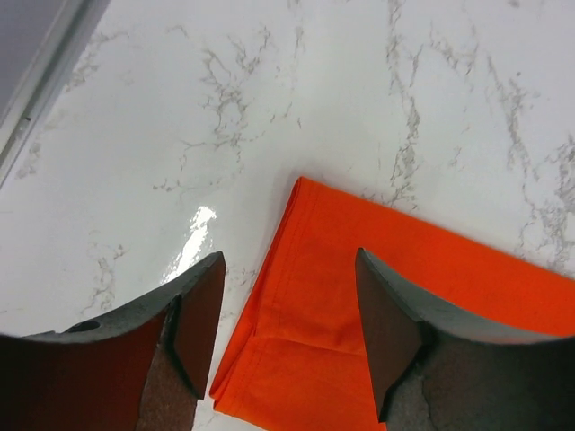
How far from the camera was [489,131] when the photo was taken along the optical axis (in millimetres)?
305

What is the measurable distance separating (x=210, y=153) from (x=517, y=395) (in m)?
0.254

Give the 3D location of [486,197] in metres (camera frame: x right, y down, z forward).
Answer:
(0.170, -0.017, 0.305)

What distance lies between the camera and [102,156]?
10.27 inches

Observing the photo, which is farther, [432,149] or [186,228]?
[432,149]

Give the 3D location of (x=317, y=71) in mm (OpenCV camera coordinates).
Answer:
(20, -118, 284)

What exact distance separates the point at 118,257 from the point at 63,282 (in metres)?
0.043

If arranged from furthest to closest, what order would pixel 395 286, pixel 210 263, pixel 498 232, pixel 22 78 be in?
1. pixel 498 232
2. pixel 22 78
3. pixel 210 263
4. pixel 395 286

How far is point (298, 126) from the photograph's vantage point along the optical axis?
0.282m

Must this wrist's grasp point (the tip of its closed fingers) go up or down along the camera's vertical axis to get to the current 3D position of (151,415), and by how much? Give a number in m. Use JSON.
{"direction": "down", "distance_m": 0.024}

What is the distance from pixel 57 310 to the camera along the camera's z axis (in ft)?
0.844

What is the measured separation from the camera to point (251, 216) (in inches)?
10.89

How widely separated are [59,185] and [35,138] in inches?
1.49

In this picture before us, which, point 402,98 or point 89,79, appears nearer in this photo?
point 89,79

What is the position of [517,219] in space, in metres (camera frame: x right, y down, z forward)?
(0.200, 0.002, 0.310)

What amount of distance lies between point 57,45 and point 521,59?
38.2 centimetres

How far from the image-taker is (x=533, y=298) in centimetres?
30.7

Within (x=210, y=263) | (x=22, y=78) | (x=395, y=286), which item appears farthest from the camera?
(x=22, y=78)

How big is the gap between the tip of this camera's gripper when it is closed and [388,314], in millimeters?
58

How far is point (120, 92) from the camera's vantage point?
10.32 inches

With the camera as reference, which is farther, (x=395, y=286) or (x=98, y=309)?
(x=98, y=309)

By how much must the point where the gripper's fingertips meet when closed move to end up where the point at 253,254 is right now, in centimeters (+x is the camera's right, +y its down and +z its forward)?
(-2.9, 1.1, 12.8)

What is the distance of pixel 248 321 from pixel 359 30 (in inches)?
9.95

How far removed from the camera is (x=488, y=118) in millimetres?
305

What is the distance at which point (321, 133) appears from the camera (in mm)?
284

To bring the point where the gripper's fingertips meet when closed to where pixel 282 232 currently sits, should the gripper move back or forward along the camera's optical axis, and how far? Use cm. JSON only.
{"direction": "forward", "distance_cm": 12.4}

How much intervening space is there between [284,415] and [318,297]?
97 millimetres
